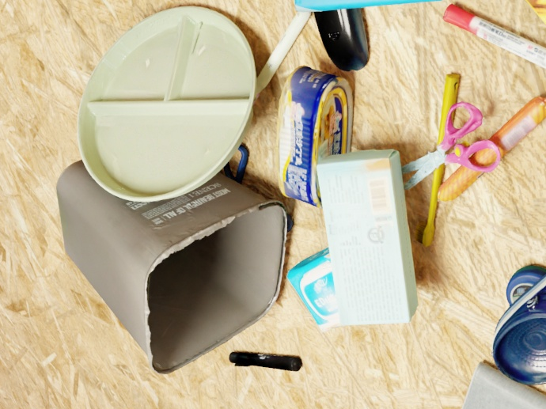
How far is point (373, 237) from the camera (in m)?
0.709
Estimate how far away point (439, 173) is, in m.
0.716
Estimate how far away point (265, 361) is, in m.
1.014
